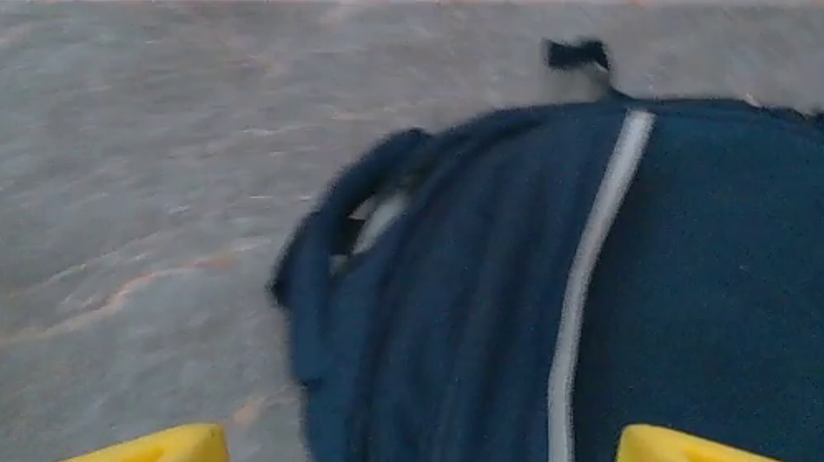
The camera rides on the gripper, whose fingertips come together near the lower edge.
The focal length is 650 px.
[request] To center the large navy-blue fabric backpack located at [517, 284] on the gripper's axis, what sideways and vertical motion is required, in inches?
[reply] Right by 1.6 in / down by 3.0 in
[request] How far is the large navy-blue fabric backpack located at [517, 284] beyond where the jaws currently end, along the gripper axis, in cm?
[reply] ~16.8 cm
